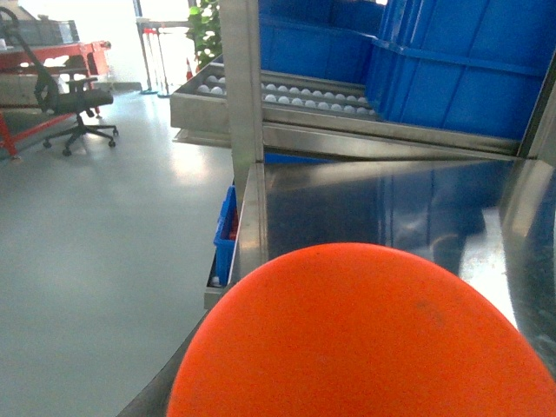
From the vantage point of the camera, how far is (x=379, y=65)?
36.76 inches

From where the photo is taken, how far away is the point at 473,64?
719mm

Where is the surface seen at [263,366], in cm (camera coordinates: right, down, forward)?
(-0.4, 3.0, 6.8)

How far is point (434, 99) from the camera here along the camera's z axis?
77.3 cm

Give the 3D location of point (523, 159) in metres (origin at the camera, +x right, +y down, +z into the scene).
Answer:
(0.516, -0.120, 0.742)

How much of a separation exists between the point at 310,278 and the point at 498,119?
0.885 metres

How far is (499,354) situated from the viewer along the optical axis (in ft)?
0.220

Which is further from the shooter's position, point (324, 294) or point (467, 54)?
point (467, 54)

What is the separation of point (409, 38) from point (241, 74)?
37.2 cm

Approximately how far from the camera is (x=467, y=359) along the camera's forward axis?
67 millimetres

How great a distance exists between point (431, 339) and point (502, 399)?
1.5 centimetres

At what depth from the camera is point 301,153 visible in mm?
752

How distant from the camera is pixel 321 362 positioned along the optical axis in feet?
0.223

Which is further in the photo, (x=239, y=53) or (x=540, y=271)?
(x=239, y=53)

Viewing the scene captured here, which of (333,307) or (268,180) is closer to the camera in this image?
(333,307)

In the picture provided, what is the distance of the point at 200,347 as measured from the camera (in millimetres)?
71

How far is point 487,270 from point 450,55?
506 millimetres

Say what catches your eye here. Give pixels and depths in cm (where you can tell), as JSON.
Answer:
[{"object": "orange dome", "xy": [366, 339], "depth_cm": 7.0}, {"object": "floor", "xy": [88, 243]}]
